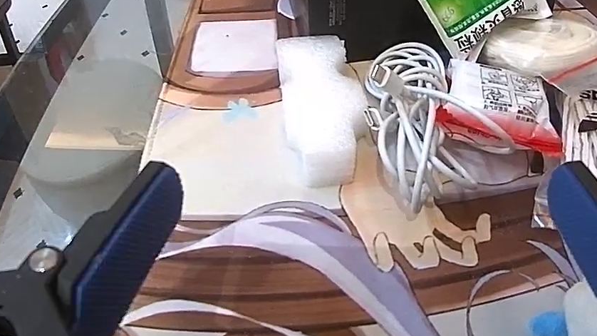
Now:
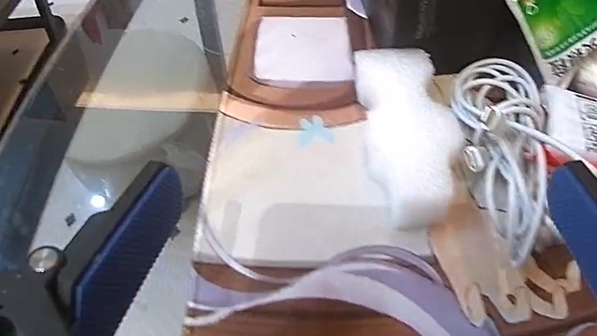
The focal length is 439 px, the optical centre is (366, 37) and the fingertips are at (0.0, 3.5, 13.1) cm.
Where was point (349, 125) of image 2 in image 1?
[271, 104]
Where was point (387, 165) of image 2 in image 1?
[297, 130]
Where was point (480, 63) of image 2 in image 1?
[394, 48]
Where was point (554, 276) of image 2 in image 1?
[463, 227]
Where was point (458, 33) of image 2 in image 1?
[368, 19]
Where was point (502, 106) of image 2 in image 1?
[403, 75]
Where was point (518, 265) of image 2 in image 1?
[424, 217]
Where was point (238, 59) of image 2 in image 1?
[177, 57]
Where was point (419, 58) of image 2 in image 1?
[333, 43]
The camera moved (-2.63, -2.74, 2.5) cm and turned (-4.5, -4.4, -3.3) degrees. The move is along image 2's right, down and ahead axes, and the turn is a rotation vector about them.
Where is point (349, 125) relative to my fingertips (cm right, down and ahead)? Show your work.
Match in image 1: (271, 104)
Lens distortion: small
With the camera's turn undone = (271, 104) rotated by (4.5, 4.4, 3.3) degrees = (304, 64)
Parallax in y = 64 - 125 = -61 px
Pixels from centre = 64 - 37 = 27 px
Depth = (focal length × move down - pixels from centre × move ahead) / parallax = (439 × (-2.74) - 27 × 2.5) / (-61) = (-1202.86 - 67.5) / (-61) = -1270.36 / (-61) = 20.8 cm
Right of the camera = (x - centre x) × depth / focal length = (349 - 366) × 20.8 / 439 = -0.8 cm
Down from the camera = (y - centre y) × depth / focal length = (125 - 37) × 20.8 / 439 = 4.2 cm
Offset = (right, down, depth) - fingertips = (-0.8, 4.2, 20.8) - (0.0, 3.5, 13.1) = (-0.8, 0.7, 7.7) cm
Between the fingers? no
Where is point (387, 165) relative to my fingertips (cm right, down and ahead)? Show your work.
Match in image 1: (297, 130)
Lens distortion: small
With the camera's turn undone = (297, 130) rotated by (4.5, 4.4, 3.3) degrees = (328, 91)
Parallax in y = 91 - 165 = -74 px
Pixels from centre = 91 - 37 = 54 px
Depth = (focal length × move down - pixels from centre × move ahead) / parallax = (439 × (-2.74) - 54 × 2.5) / (-74) = (-1202.86 - 135) / (-74) = -1337.86 / (-74) = 18.1 cm
Right of the camera = (x - centre x) × depth / focal length = (387 - 366) × 18.1 / 439 = 0.9 cm
Down from the camera = (y - centre y) × depth / focal length = (165 - 37) × 18.1 / 439 = 5.3 cm
Offset = (right, down, depth) - fingertips = (0.9, 5.3, 18.1) - (0.0, 3.5, 13.1) = (0.9, 1.8, 5.0) cm
Between the fingers? no
